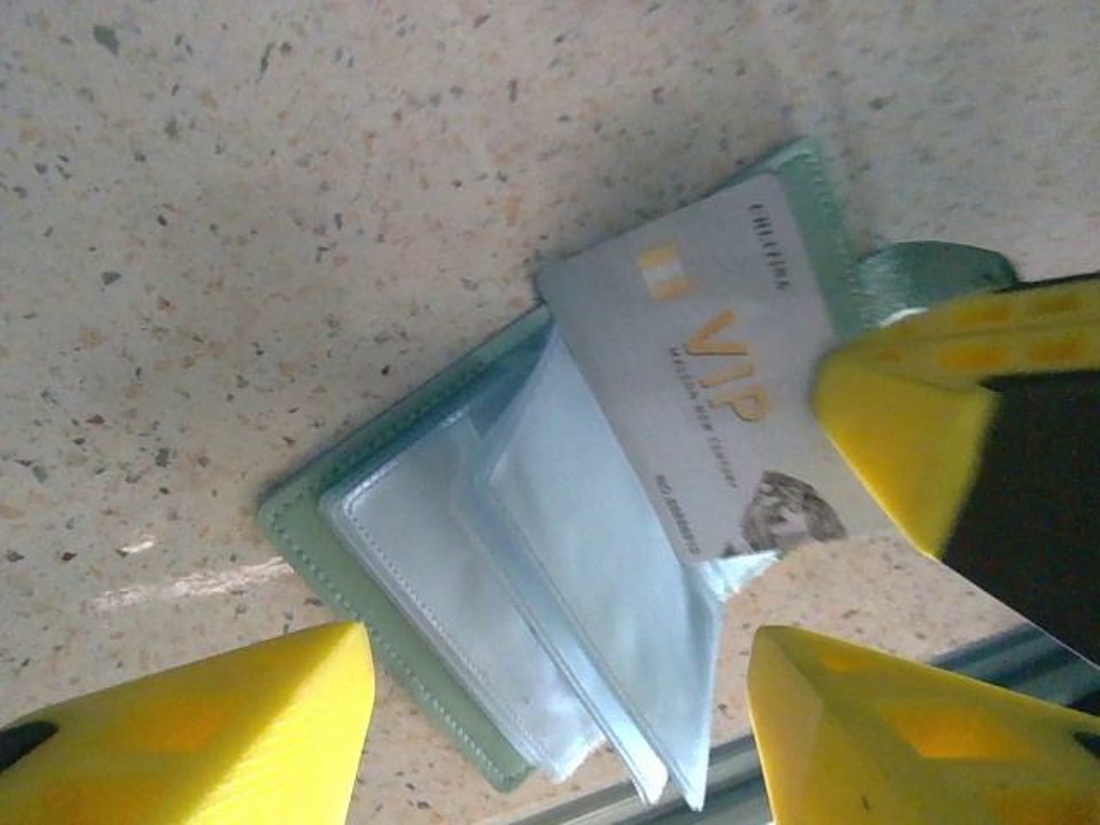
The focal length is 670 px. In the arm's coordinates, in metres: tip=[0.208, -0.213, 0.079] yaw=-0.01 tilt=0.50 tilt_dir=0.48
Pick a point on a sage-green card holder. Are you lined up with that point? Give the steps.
Sage-green card holder: pixel (301, 516)
Going straight down, the gripper lands at: (490, 569)
Error right in the image ≈ -0.028 m
Error up in the image ≈ -0.001 m
Image right, in the arm's axes = (cos(yaw), sin(yaw)) = (cos(-0.01), sin(-0.01)) = (1.000, -0.010)
Image up, in the arm's axes = (-sin(yaw), cos(yaw)) = (0.010, 1.000)
Move = error right × image right + error up × image up = -0.028 × (1.000, -0.010) + (-0.001) × (0.010, 1.000) = (-0.028, -0.001) m
Target = tip + move = (0.208, -0.213) + (-0.028, -0.001) = (0.180, -0.214) m
Distance to move = √((-0.028)² + (-0.001)²) = 0.028 m
Lined up (within 0.02 m)? 0.028 ≥ 0.02, so no
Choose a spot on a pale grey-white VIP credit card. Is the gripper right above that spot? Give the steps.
Pale grey-white VIP credit card: pixel (705, 396)
Going straight down, the gripper lands at: (490, 569)
Error right in the image ≈ 0.059 m
Error up in the image ≈ 0.023 m
Image right, in the arm's axes = (cos(yaw), sin(yaw)) = (cos(-0.01), sin(-0.01)) = (1.000, -0.010)
Image up, in the arm's axes = (-sin(yaw), cos(yaw)) = (0.010, 1.000)
Move = error right × image right + error up × image up = 0.059 × (1.000, -0.010) + 0.023 × (0.010, 1.000) = (0.059, 0.022) m
Target = tip + move = (0.208, -0.213) + (0.059, 0.022) = (0.267, -0.191) m
Distance to move = √(0.059² + 0.022²) = 0.063 m
Lined up (within 0.02 m)? 0.063 ≥ 0.02, so no
